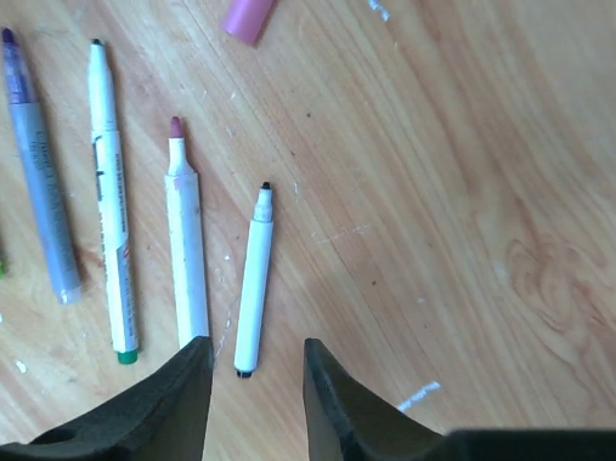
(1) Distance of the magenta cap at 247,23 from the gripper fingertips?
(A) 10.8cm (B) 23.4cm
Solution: (A)
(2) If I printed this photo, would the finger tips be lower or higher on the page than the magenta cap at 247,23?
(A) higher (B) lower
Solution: (B)
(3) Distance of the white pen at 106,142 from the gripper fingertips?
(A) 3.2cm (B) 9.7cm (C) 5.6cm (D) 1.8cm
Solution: (B)
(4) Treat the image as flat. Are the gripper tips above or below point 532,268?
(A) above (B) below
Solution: (B)
